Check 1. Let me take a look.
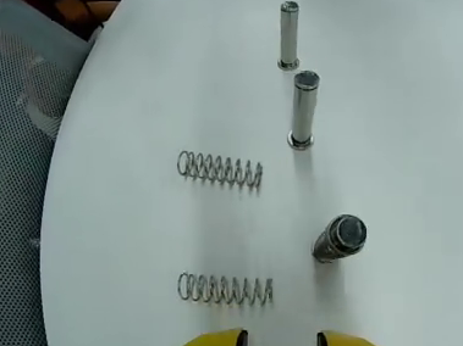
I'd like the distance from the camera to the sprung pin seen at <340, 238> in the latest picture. 8.2 centimetres
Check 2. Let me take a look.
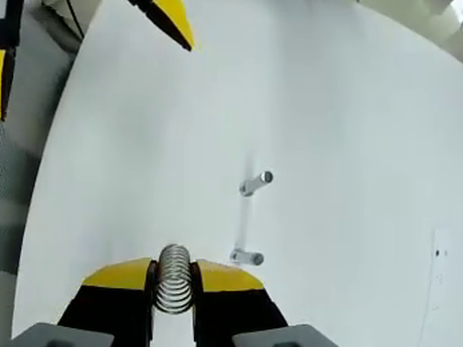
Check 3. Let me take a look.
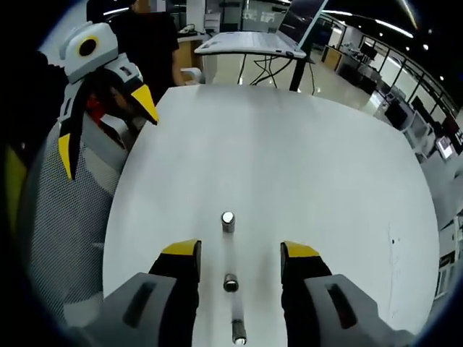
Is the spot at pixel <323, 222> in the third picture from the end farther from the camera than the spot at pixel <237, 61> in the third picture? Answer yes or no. no
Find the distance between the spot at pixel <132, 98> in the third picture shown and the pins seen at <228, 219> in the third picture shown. 16.3 centimetres
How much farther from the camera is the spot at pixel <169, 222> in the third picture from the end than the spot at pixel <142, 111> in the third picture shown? 4.4 centimetres
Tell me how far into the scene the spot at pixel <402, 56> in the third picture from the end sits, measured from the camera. 18.5 centimetres
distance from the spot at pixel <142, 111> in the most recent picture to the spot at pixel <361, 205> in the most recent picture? 38.1 centimetres
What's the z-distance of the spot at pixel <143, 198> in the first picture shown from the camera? 16.8 centimetres
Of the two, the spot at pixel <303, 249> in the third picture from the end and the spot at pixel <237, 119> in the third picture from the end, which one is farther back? the spot at pixel <237, 119> in the third picture from the end
